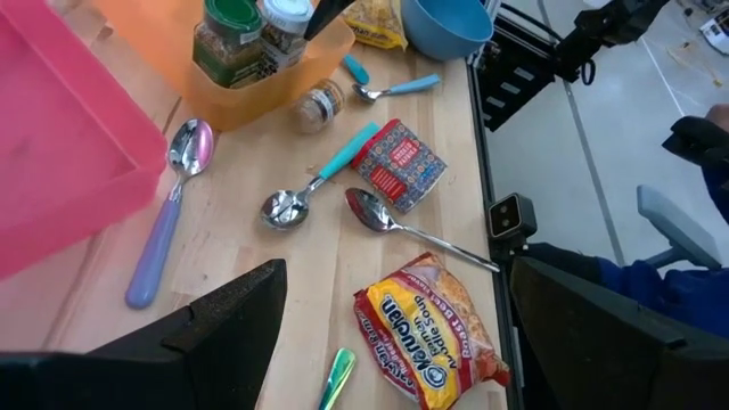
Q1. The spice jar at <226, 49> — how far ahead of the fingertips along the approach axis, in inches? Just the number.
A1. 8.9

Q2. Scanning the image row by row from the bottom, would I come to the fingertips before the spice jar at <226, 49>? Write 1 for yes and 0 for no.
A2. 1

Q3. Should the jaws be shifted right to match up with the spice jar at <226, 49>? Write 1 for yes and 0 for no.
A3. 0

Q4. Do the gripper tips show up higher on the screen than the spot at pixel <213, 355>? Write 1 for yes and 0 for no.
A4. 1

